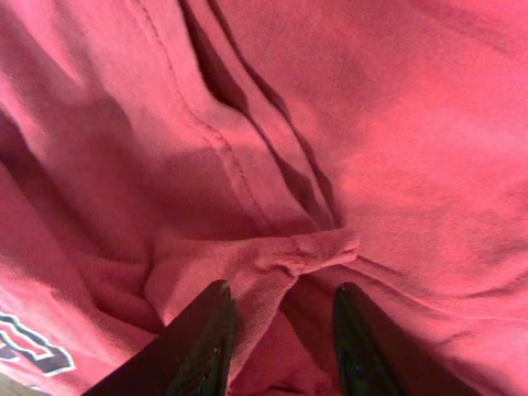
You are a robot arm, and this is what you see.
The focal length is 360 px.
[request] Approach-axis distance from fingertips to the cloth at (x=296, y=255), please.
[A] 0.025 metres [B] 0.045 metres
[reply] A
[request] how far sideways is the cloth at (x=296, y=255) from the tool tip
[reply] Right 0.005 metres.
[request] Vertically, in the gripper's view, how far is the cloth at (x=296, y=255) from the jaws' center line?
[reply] Up 0.006 metres.
